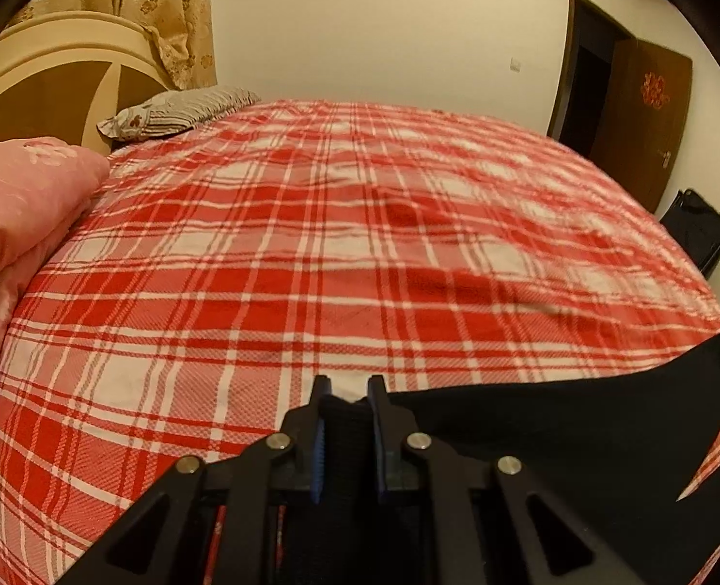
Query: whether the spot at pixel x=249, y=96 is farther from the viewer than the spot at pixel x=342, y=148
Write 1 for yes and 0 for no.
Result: 1
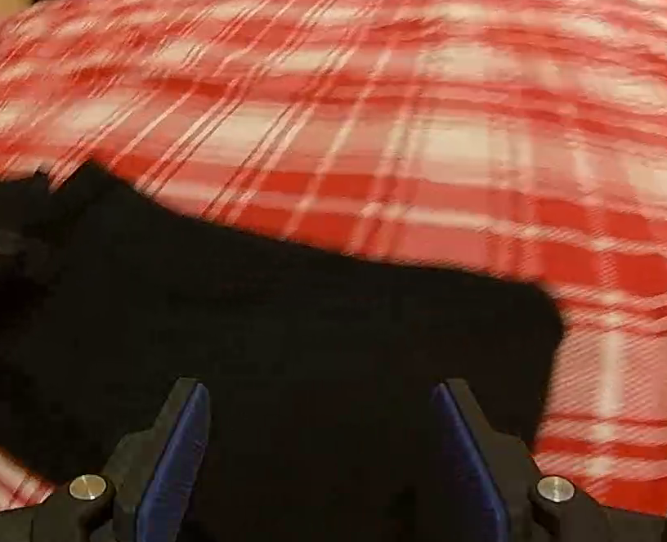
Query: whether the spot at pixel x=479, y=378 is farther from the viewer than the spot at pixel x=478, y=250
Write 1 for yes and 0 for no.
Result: 0
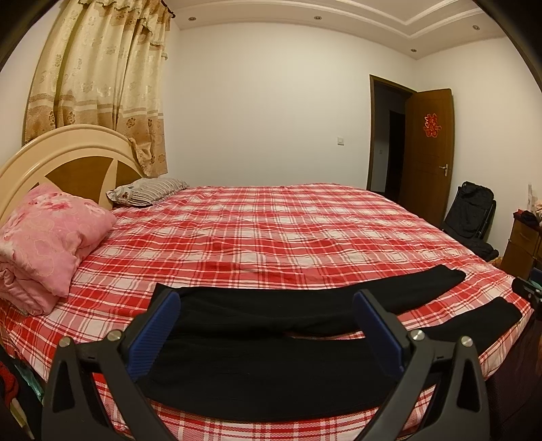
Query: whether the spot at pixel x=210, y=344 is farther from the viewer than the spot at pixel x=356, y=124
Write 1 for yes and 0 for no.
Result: 0
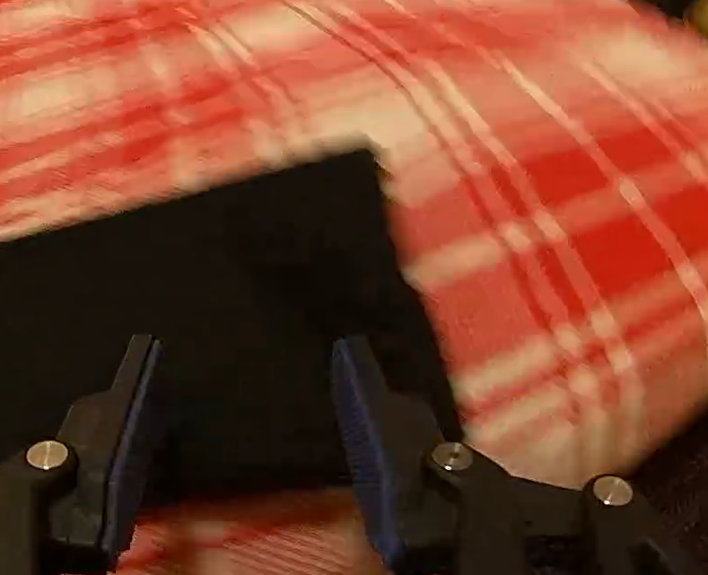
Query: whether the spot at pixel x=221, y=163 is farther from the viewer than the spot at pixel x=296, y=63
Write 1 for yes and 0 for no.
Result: 0
